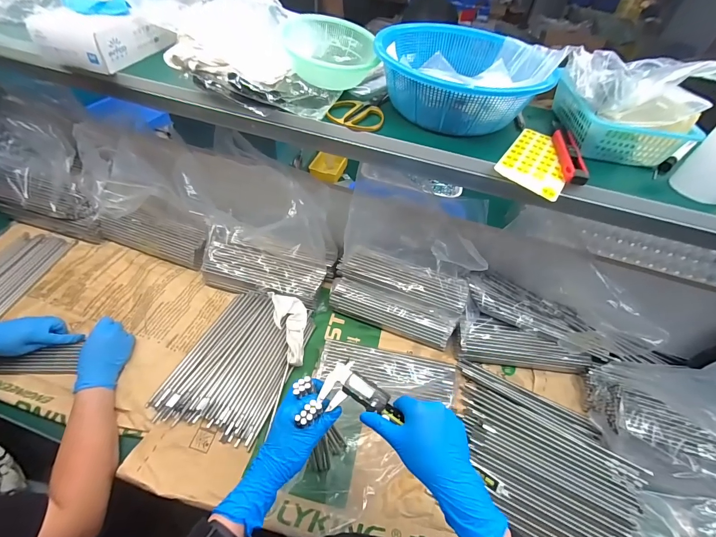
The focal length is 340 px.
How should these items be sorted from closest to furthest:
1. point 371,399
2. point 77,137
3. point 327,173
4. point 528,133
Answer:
point 371,399 < point 528,133 < point 77,137 < point 327,173

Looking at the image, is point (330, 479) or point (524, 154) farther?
point (330, 479)

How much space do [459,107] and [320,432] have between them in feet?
1.536

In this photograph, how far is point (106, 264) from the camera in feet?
2.755

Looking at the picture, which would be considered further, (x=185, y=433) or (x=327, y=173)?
(x=327, y=173)

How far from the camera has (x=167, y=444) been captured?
0.594m

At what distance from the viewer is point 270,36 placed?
2.089ft

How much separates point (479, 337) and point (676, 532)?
0.427 m

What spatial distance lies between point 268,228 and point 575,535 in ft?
2.494

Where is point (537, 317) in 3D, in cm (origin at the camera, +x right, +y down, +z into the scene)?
(39.2, 10.6, 73.8)

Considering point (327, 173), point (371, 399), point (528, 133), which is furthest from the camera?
point (327, 173)

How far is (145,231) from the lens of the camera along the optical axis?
2.741ft

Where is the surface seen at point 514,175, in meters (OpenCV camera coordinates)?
(0.218, -0.129, 0.472)

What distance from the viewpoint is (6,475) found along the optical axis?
625 millimetres

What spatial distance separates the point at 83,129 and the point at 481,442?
3.354ft

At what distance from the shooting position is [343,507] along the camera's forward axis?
0.573 m

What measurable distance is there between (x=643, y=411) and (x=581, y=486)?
0.181 metres

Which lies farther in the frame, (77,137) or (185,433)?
(77,137)

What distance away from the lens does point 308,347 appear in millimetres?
750

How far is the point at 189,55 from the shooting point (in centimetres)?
51.4

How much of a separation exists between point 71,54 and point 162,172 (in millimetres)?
217

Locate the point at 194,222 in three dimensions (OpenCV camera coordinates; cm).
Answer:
(-38.8, -10.9, 80.0)

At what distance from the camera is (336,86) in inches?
21.89
